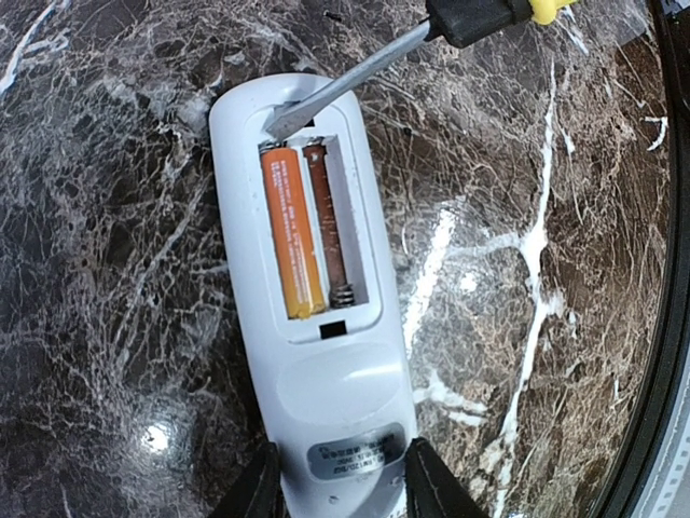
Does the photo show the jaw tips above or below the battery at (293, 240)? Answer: below
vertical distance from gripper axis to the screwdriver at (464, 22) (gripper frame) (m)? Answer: up by 0.105
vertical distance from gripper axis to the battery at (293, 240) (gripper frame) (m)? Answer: up by 0.054
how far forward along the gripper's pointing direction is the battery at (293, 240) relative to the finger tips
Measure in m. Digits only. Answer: 0.023
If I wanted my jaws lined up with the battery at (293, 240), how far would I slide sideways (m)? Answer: left by 0.013
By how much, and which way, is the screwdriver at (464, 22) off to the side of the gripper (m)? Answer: right by 0.022
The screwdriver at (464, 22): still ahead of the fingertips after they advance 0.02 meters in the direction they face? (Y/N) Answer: N
